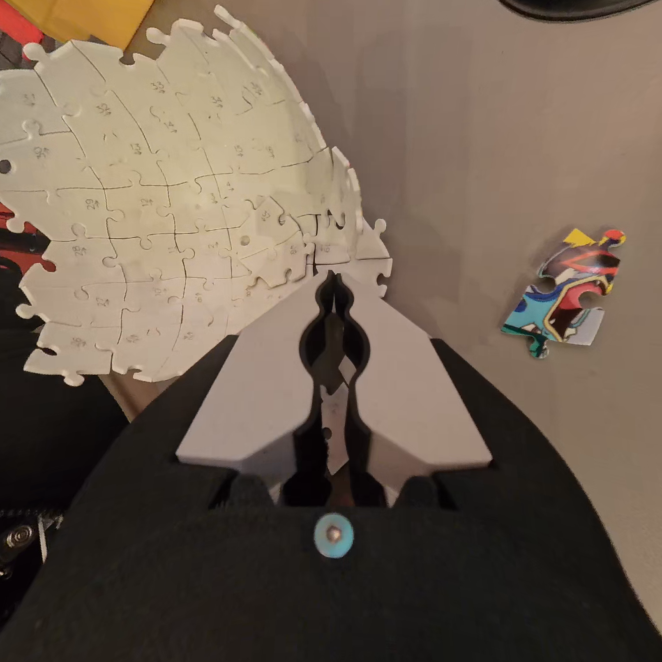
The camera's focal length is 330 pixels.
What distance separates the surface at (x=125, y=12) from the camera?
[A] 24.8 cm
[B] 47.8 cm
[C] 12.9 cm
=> [A] 24.8 cm
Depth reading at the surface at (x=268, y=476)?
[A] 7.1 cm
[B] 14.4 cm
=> [A] 7.1 cm
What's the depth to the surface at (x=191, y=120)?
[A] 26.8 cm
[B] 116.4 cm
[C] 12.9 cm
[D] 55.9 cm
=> [C] 12.9 cm
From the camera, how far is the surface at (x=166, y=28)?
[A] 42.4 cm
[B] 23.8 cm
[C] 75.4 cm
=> [B] 23.8 cm
